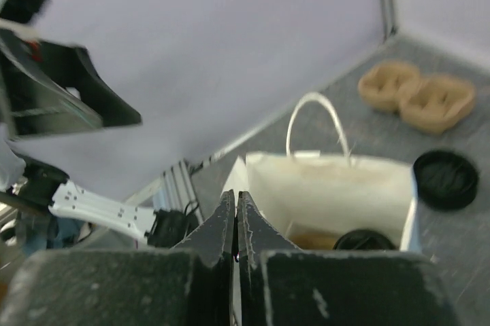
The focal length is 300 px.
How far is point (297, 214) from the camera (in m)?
0.496
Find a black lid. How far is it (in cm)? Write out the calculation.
Pixel: (444, 171)
Opposite edges: (441, 149), (453, 209)
Apparent size = sqrt((453 - 441)^2 + (209 - 149)^2) = 61 px
True size ≈ 10.0 cm
Distance = focal length * true size / apparent size = 300 * 10.0 / 61 = 49.2 cm
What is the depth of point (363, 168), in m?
0.331
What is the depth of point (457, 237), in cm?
47.2
